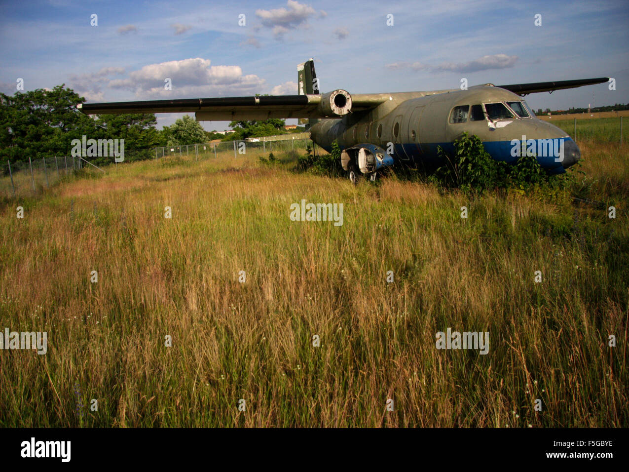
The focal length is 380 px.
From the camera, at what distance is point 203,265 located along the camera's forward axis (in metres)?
5.24

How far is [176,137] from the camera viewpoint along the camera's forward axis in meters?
59.5

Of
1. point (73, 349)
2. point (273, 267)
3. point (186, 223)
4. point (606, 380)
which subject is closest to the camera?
point (606, 380)

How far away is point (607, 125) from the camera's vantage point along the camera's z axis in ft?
107

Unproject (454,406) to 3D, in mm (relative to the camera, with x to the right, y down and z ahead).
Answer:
(902, 1094, 2415)

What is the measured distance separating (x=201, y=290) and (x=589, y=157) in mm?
14801

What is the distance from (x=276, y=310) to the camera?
3700 mm

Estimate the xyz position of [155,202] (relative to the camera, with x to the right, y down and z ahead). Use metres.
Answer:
(-4.61, -0.98, 10.93)

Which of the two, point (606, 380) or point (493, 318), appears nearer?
point (606, 380)

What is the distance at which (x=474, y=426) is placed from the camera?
90.4 inches

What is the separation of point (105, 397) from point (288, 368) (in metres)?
1.24

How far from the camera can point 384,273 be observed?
4577 millimetres

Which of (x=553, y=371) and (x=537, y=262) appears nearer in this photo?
(x=553, y=371)

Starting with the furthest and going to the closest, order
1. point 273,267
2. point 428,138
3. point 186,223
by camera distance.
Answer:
point 428,138 → point 186,223 → point 273,267

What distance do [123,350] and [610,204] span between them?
8.61 metres

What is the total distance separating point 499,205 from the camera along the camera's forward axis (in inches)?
276

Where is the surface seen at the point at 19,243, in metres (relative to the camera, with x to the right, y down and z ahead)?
(-5.31, 0.14, 6.81)

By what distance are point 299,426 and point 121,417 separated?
44.6 inches

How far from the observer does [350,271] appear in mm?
4650

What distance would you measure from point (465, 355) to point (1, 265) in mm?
6407

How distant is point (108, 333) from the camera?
335cm

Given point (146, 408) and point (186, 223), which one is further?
point (186, 223)

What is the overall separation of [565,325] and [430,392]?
150 centimetres
